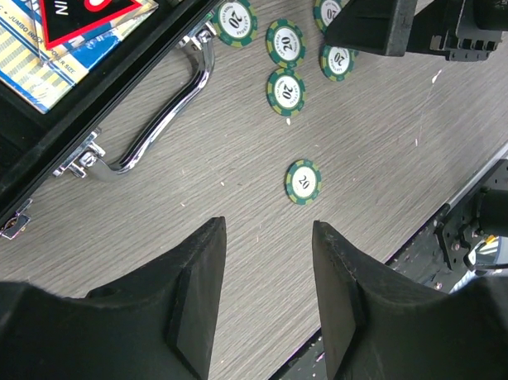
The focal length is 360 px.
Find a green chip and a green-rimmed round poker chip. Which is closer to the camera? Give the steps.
Green chip: pixel (285, 33), depth ~ 29.5 cm
Green-rimmed round poker chip: pixel (338, 57), depth ~ 32.9 cm
Comparison: 29.5 < 32.9
Closer to the camera: green chip
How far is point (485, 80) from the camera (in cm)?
50.1
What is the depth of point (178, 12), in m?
0.204
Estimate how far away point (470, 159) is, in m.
0.488
